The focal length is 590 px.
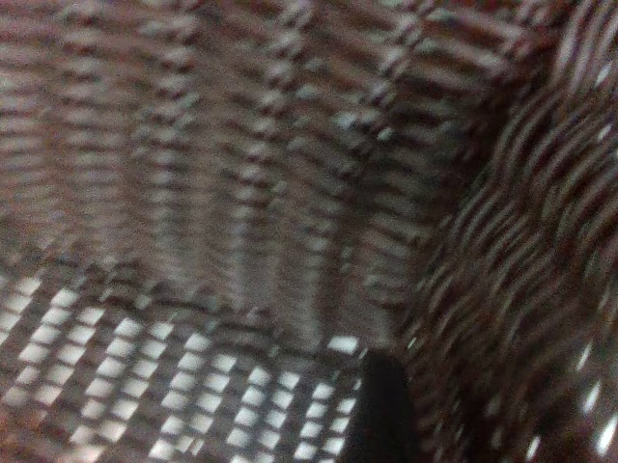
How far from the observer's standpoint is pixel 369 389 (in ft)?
0.352

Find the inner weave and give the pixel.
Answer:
[192,192]

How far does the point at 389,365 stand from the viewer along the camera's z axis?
0.117 m
